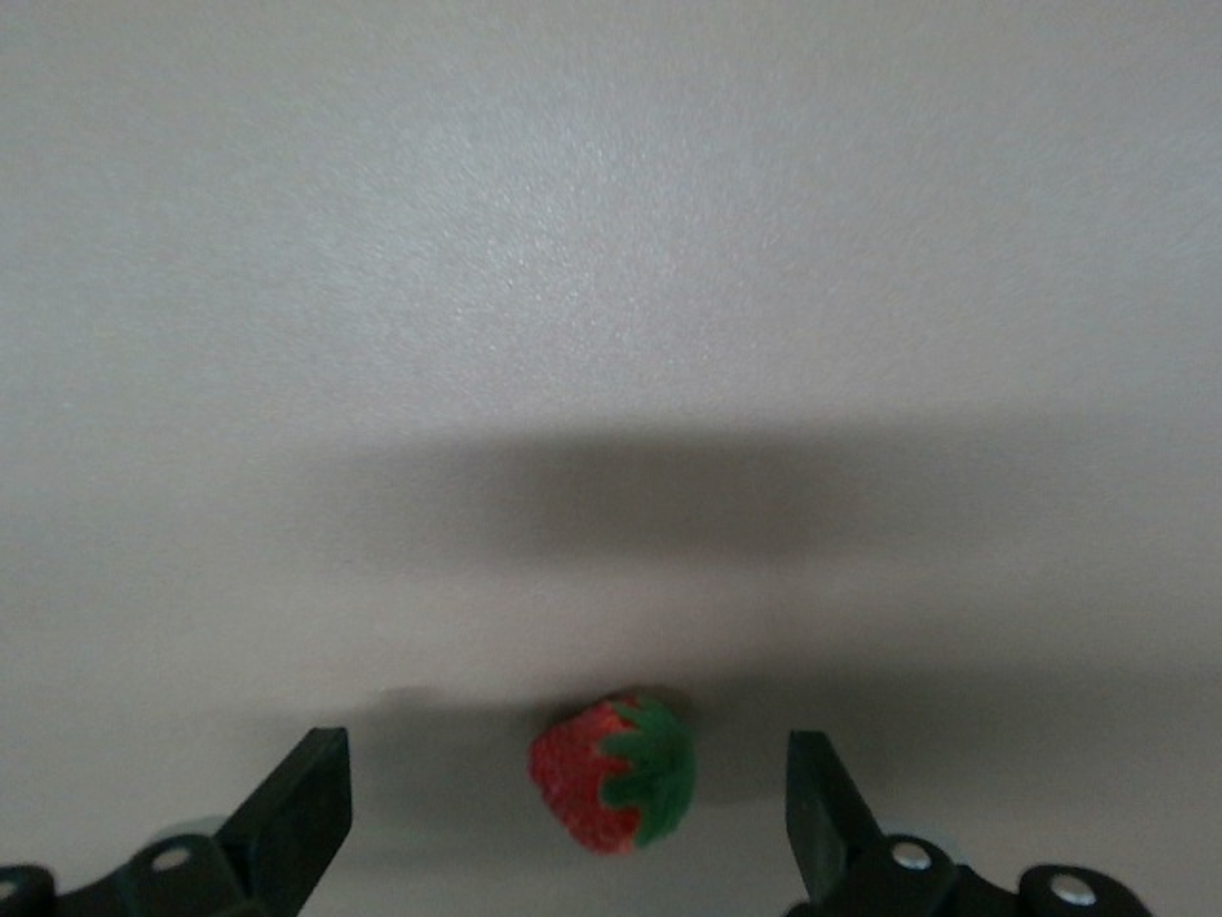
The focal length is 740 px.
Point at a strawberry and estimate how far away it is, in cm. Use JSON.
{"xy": [613, 768], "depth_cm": 15.1}
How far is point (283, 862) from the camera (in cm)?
12.1
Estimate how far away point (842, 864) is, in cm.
11.3
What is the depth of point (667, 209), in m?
0.152
